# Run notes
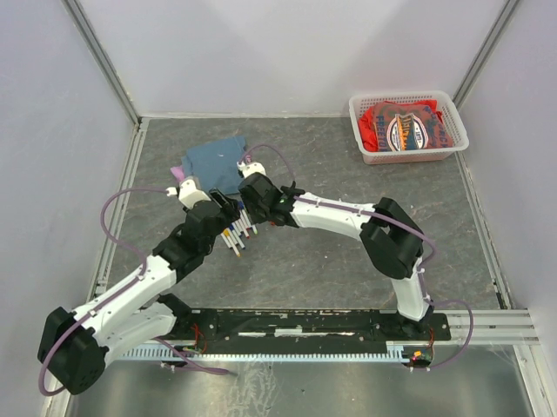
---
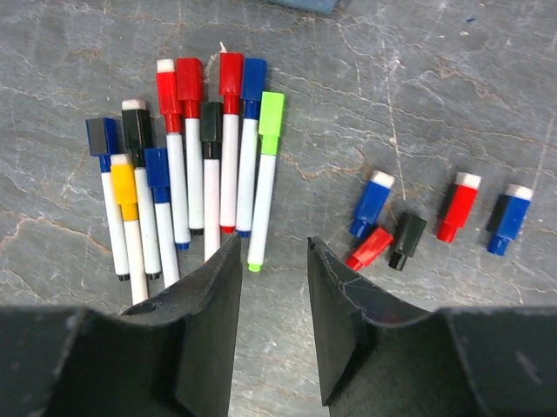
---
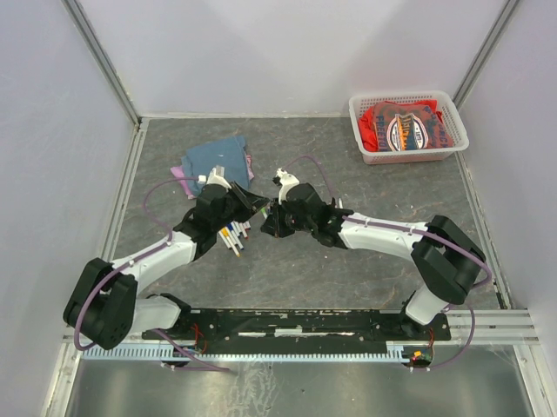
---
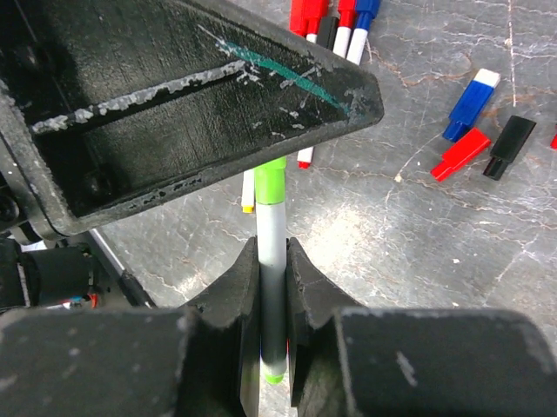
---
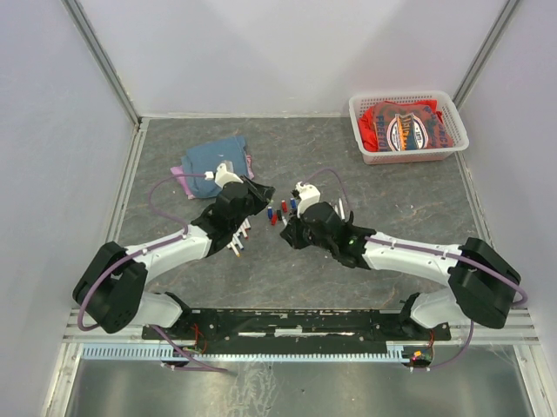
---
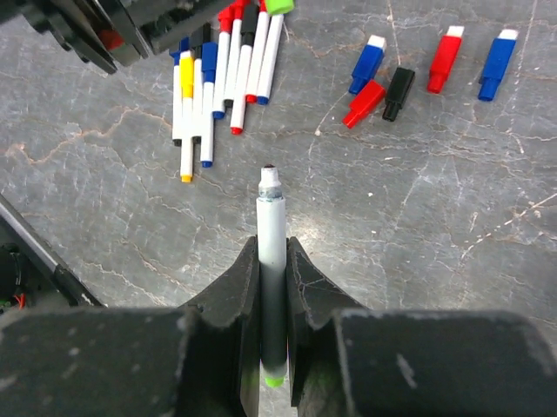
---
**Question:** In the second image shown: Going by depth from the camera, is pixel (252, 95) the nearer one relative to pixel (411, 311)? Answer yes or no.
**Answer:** No.

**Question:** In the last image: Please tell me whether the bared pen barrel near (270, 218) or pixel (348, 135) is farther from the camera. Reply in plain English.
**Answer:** Probably pixel (348, 135).

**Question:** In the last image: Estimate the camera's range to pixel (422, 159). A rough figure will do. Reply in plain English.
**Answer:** Roughly 22 cm.

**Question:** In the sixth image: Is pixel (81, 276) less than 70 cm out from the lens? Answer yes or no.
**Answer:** Yes.

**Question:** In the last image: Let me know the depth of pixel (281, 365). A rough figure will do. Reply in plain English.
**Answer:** Its depth is about 12 cm.

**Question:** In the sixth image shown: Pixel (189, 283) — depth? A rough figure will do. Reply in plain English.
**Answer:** It's about 29 cm away.

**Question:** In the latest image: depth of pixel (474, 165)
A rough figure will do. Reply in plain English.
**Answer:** 21 cm or so.

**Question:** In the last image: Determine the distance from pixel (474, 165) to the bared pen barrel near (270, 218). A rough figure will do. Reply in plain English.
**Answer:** About 17 cm apart.

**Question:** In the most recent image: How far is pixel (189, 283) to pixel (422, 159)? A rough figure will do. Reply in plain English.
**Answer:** Around 21 cm.

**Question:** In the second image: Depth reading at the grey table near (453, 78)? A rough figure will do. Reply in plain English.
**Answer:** 19 cm or so.

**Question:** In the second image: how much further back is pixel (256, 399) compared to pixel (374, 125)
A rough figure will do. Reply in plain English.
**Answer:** It's 3 cm farther away.

